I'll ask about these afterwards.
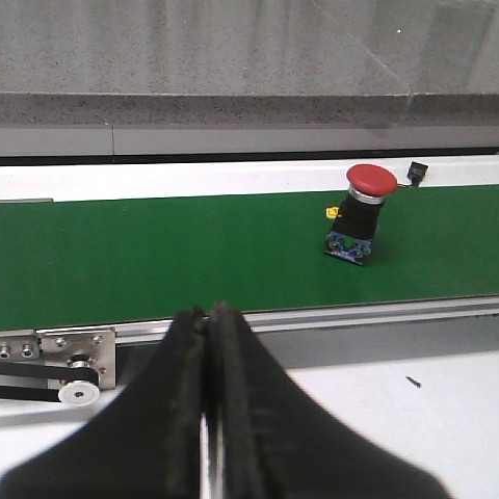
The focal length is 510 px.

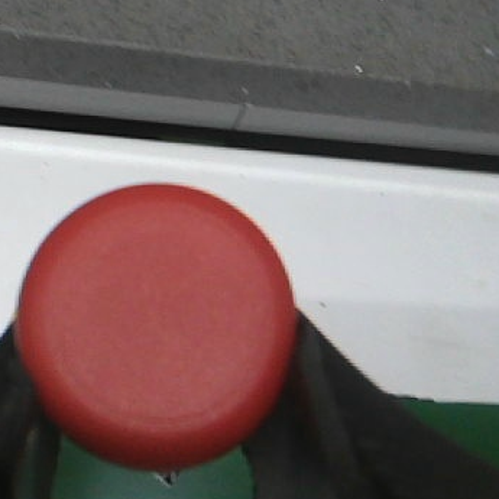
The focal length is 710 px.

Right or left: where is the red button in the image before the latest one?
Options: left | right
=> right
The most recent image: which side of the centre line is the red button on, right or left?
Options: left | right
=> left
